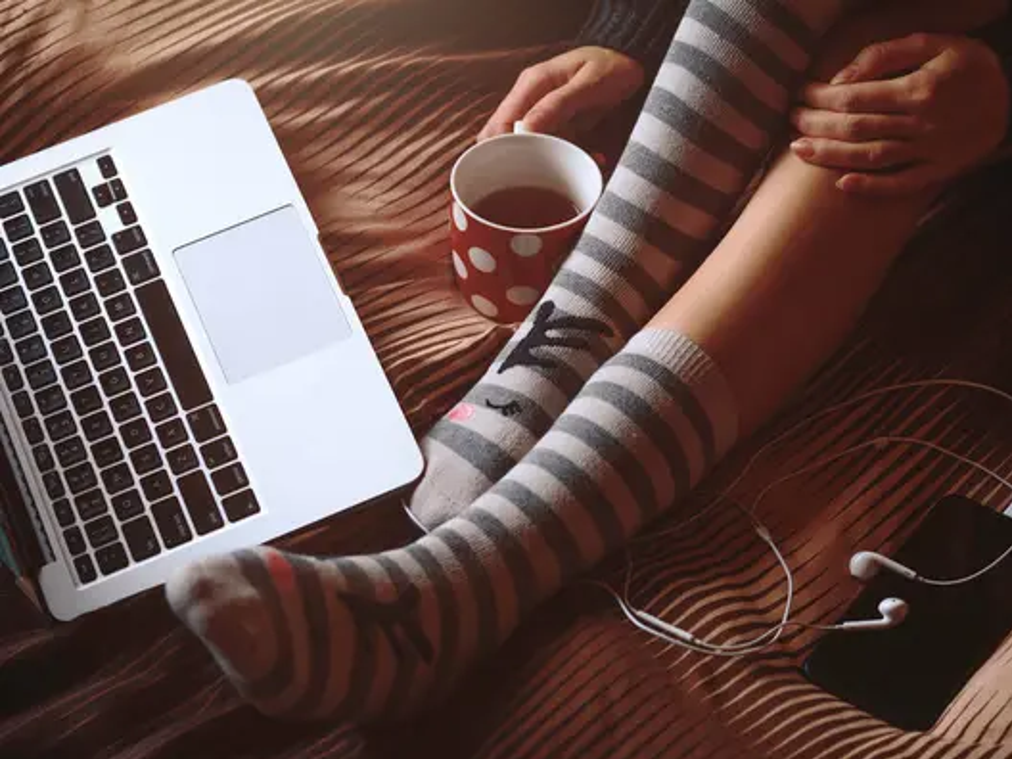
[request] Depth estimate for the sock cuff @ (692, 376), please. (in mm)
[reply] I'd estimate 1020 mm.
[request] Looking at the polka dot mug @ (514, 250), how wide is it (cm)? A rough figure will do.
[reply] I'd say 8 cm.
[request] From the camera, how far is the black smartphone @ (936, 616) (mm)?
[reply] The black smartphone @ (936, 616) sits about 1029 mm away.
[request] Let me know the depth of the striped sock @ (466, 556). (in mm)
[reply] Around 988 mm.
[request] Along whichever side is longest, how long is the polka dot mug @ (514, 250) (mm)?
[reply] around 117 mm
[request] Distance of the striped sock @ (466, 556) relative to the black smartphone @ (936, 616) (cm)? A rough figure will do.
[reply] roughly 28 cm
